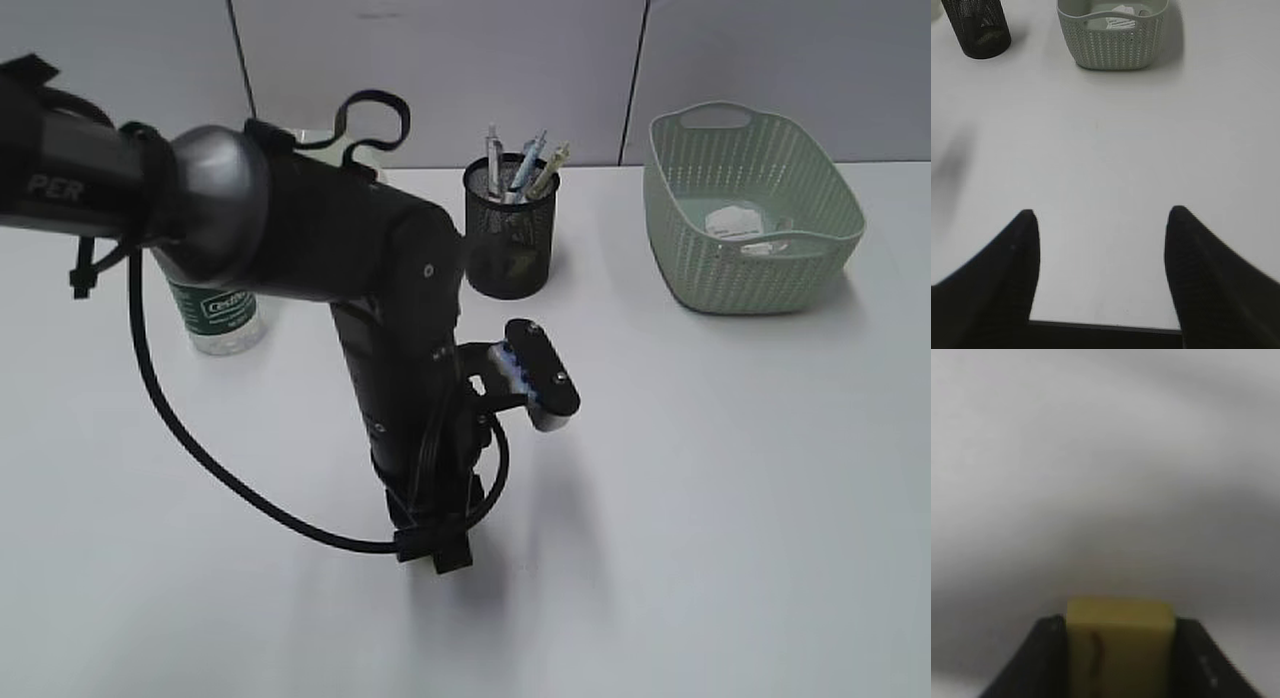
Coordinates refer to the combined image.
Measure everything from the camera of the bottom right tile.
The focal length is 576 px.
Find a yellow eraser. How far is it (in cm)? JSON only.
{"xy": [1117, 688], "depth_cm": 10.7}
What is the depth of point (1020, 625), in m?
0.12
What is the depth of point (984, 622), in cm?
11.9
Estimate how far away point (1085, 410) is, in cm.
11.0
